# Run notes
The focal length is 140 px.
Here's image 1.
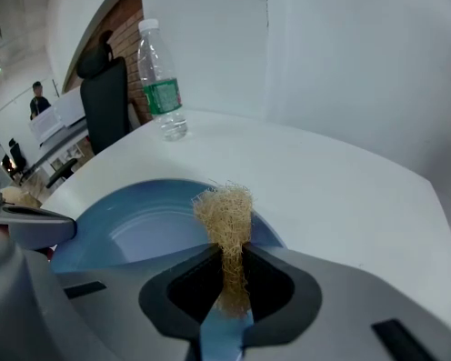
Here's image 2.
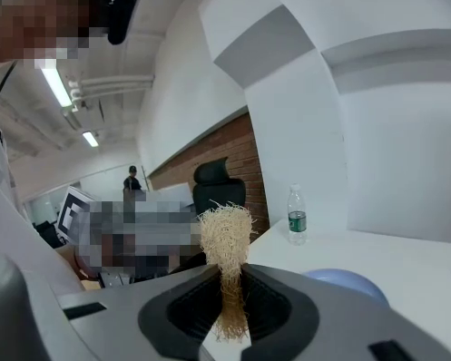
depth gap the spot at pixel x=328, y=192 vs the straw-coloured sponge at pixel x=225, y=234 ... 0.361 m
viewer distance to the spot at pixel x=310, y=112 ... 0.447 m
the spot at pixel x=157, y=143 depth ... 2.419 m
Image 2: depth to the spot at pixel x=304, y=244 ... 0.429 m
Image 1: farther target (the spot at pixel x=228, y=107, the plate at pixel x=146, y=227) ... the spot at pixel x=228, y=107
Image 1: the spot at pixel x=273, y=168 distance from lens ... 0.187 m
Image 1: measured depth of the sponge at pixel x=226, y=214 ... 0.101 m
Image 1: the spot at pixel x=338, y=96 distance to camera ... 0.199 m
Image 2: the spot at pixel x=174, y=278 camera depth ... 0.069 m
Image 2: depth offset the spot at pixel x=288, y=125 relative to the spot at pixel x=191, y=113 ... -0.740 m
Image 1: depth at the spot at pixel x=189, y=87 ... 0.353 m
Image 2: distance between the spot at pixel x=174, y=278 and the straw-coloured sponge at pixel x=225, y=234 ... 0.046 m
